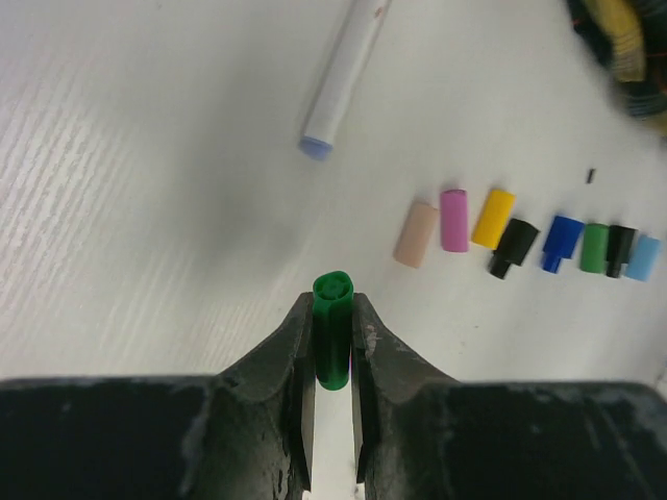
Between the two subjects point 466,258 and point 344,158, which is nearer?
point 344,158

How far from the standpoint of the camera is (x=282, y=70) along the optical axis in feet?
0.513

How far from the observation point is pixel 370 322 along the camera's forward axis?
0.371 ft

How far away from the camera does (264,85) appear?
0.155 metres

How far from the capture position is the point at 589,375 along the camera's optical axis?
0.297 metres

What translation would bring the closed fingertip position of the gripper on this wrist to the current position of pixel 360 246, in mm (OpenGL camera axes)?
(12, 21, -41)

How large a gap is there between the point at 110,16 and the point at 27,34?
25mm

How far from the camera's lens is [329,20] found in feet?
0.519

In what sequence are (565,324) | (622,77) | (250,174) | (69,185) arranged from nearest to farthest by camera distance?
(69,185), (250,174), (622,77), (565,324)

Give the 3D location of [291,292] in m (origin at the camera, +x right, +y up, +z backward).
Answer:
(-0.022, -0.019, -0.183)

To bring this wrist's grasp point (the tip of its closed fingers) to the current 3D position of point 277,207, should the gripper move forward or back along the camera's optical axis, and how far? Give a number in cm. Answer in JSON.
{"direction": "forward", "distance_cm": 2.1}

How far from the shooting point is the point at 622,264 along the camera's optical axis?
279 millimetres

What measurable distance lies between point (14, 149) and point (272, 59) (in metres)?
0.092

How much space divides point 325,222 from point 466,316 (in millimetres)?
105

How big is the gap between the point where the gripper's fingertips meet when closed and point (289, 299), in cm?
4.0

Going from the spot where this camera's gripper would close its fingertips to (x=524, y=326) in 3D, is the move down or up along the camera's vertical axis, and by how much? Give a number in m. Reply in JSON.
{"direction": "down", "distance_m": 0.029}

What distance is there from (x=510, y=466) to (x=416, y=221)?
169mm

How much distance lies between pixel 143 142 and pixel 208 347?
0.285 feet

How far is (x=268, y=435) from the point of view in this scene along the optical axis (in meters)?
0.049

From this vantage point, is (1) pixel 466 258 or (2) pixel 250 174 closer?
(2) pixel 250 174

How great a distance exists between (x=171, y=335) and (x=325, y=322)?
7.8 centimetres

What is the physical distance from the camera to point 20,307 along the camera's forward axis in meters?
0.143

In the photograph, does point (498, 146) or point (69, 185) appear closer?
point (69, 185)

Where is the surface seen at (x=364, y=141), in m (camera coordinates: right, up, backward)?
(0.011, 0.047, -0.177)

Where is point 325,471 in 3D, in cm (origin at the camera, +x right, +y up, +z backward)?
(-0.8, -12.1, -21.9)

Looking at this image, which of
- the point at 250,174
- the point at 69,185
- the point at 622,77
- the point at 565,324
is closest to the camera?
the point at 69,185

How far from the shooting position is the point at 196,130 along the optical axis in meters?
0.150
